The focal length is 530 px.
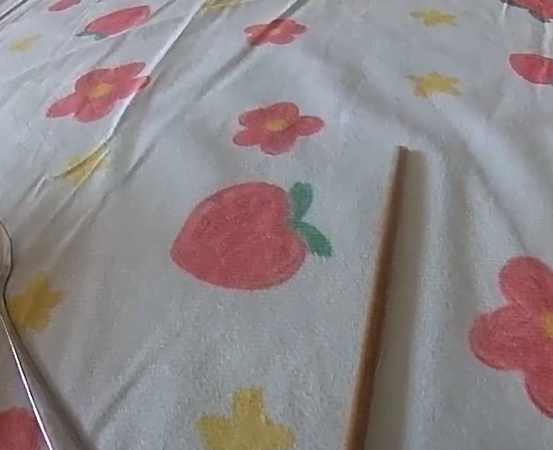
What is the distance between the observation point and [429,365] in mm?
138

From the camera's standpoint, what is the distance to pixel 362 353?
14.3 centimetres

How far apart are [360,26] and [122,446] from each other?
24.4 centimetres

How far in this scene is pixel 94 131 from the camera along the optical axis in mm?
241

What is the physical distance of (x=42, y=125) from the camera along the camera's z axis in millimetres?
256

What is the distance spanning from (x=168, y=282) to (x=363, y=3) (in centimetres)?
22.3

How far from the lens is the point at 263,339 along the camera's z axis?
15.0 centimetres

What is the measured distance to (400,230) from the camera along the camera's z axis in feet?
0.568

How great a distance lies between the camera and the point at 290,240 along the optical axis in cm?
17.5

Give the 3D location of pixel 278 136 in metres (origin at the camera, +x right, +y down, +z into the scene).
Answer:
(0.000, -0.036, 0.216)

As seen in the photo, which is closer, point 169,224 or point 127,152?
point 169,224

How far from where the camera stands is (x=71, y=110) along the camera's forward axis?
0.260 m

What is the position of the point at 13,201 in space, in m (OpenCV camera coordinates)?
(-0.116, -0.017, 0.216)

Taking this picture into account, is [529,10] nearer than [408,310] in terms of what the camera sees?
No

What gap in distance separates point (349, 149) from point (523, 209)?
6.9 centimetres

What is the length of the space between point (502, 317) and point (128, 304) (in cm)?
11.6

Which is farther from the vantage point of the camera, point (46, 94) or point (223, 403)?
point (46, 94)

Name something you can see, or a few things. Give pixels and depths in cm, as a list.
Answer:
- chopstick (376, 302): 15.4 cm
